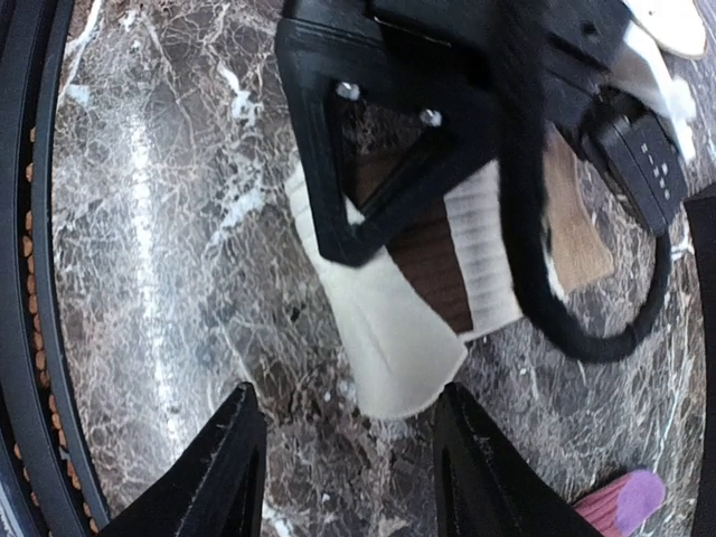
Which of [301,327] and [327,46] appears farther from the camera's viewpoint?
[301,327]

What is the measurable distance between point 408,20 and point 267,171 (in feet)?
0.29

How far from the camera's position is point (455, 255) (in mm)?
153

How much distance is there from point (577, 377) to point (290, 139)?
18.3 centimetres

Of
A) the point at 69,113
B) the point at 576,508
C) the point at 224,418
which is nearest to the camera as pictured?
the point at 224,418

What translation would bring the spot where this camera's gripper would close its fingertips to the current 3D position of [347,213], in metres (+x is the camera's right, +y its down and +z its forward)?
(-0.001, -0.048, 0.042)

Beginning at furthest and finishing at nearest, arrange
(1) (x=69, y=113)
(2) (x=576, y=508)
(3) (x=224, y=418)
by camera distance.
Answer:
1. (2) (x=576, y=508)
2. (1) (x=69, y=113)
3. (3) (x=224, y=418)

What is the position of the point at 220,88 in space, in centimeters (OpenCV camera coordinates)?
(-5.2, -7.4, 13.9)

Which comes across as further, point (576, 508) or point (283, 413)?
point (576, 508)

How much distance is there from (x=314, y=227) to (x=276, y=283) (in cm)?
3.2

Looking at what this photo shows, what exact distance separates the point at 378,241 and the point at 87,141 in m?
0.12

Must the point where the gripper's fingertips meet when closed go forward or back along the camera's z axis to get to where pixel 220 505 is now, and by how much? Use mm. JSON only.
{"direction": "back", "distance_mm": 26}

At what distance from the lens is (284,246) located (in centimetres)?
14.4

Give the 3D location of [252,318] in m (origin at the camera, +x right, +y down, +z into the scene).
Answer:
(-0.036, 0.018, 0.141)

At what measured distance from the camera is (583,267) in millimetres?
153

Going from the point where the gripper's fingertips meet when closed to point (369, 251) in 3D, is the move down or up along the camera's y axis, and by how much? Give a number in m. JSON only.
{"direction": "up", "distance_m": 0.036}

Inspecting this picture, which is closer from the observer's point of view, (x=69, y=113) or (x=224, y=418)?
(x=224, y=418)

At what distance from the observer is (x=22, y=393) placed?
11.8 centimetres

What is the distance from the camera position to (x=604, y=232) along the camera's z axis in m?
0.18

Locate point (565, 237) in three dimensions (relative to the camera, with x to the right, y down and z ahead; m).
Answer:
(0.099, -0.014, 0.155)

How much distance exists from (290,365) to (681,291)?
26.2cm

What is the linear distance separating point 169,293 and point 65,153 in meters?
0.08

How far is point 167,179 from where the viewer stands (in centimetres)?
13.5

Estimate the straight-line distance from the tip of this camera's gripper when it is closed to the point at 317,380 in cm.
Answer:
6.7

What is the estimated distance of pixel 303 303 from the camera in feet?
0.47

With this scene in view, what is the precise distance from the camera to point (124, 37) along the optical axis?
130mm

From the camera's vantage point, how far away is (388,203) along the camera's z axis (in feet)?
0.37
